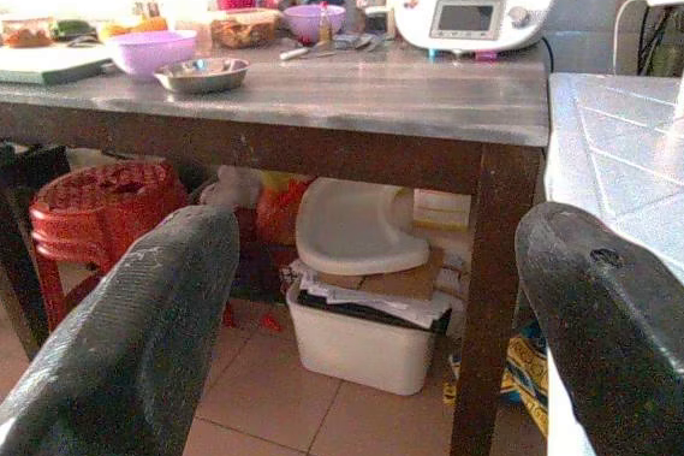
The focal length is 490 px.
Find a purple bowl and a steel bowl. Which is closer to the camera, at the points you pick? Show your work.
Purple bowl: at (138, 53), depth ≈ 70.6 cm
Steel bowl: at (190, 82), depth ≈ 64.2 cm
Comparison: 64.2 < 70.6
Answer: steel bowl
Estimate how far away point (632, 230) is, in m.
0.306
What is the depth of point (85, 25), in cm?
104.9
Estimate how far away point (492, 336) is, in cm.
61.6
